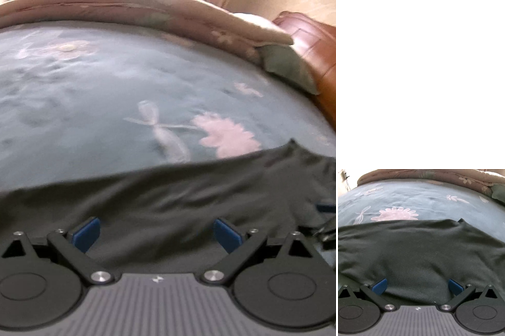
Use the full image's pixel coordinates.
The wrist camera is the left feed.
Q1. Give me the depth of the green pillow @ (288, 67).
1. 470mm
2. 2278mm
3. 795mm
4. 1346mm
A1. 3.

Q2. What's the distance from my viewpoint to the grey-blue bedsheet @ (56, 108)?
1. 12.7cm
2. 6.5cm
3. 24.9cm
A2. 3.

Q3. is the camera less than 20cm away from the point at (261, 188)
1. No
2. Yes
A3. 1.

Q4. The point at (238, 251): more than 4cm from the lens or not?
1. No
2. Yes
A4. 2.

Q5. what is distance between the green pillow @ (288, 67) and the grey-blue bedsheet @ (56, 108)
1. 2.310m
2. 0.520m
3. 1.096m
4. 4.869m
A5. 3.

